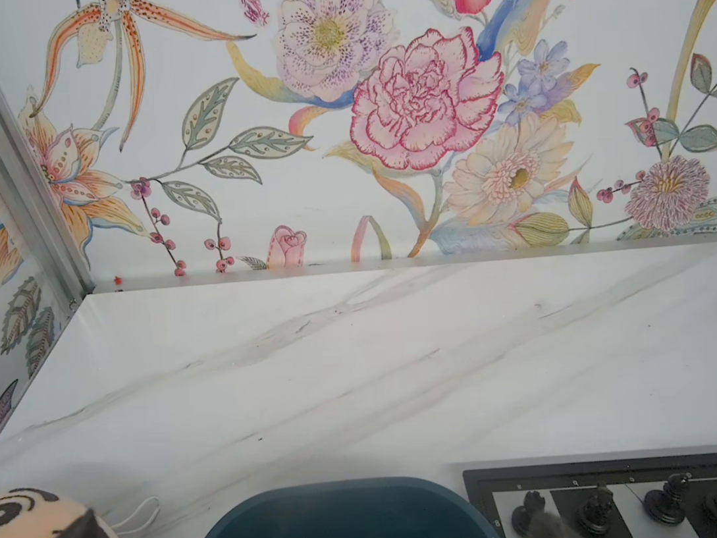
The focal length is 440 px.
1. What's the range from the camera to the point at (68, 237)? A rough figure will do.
51 centimetres
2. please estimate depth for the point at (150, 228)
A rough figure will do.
52 centimetres
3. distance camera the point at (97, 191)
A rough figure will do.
49 centimetres
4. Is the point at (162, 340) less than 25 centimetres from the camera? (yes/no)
No
